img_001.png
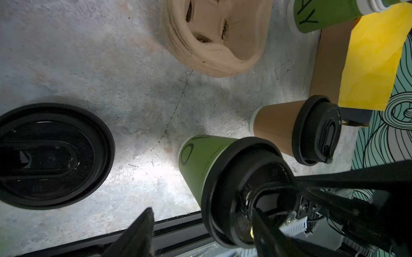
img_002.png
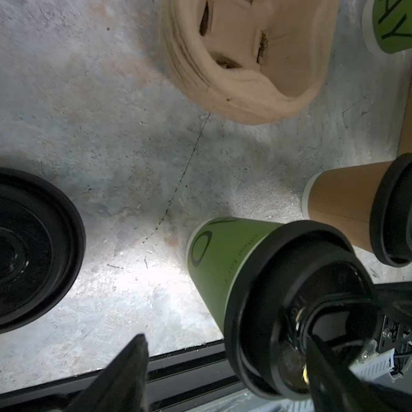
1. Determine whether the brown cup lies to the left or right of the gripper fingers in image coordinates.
right
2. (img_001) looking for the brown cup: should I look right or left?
right
